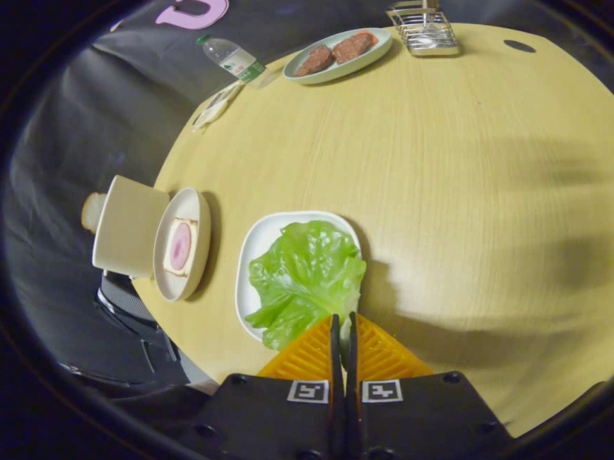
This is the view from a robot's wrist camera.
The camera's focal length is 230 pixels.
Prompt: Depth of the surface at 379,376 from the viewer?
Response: Estimated at 0.076m.

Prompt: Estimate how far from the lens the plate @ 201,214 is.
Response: Maybe 0.309m.

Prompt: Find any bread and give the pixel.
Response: 180,247

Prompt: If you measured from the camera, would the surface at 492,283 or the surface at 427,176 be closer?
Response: The surface at 492,283, by the look of it.

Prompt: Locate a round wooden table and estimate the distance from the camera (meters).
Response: 470,200, 0.146m

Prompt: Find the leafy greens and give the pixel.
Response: 304,277

